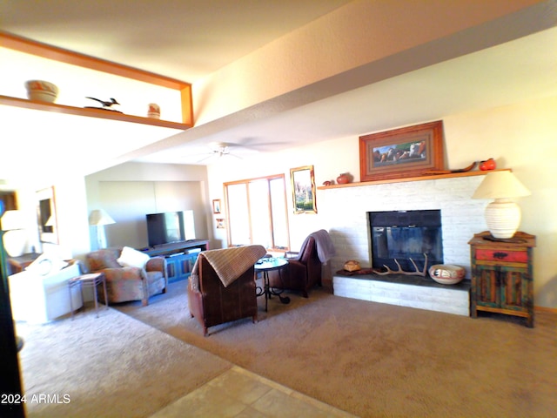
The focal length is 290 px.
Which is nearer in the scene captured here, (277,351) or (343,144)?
(277,351)

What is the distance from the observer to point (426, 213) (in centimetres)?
416

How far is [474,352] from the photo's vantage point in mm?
2711

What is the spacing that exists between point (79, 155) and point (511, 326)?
18.6 ft

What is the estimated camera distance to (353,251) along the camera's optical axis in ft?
15.7

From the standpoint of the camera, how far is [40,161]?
4.17 m

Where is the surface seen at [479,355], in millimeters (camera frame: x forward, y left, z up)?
(2652, -1838, -1338)

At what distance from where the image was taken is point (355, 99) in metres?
2.93

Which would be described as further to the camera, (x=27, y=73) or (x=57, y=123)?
(x=57, y=123)

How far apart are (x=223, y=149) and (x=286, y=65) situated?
3043mm

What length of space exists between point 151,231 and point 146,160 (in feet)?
4.69

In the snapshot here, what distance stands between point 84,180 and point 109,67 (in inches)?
158

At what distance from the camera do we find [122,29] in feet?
5.10

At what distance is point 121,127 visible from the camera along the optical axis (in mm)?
3225

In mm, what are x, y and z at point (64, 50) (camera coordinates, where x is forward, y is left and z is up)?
(1693, 1245, 925)

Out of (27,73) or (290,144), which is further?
(290,144)

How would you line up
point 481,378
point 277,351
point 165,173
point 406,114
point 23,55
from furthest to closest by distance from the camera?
point 165,173
point 406,114
point 277,351
point 481,378
point 23,55

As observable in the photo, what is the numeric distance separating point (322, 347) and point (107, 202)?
4.92 meters

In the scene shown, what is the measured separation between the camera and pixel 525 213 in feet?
11.5

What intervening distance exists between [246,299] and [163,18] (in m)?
2.99

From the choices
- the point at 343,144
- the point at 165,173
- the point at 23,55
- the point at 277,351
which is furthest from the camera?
the point at 165,173

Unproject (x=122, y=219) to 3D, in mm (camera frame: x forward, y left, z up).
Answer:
(5859, 3149, -202)

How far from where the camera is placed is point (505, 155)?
357 centimetres
